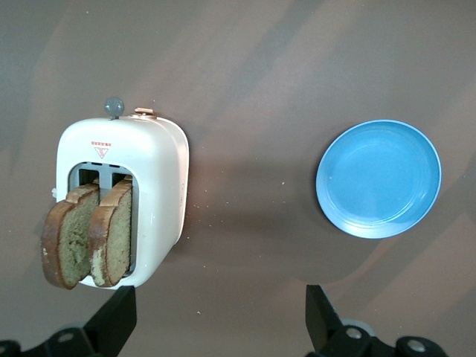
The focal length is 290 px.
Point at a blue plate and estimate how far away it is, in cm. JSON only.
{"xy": [379, 178], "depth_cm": 48.7}
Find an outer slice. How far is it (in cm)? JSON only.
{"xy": [65, 260], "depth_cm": 30.6}
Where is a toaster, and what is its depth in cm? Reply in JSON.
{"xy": [141, 145], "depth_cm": 33.8}
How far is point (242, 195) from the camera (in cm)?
51.1
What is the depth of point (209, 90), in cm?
47.3
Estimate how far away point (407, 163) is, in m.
0.477
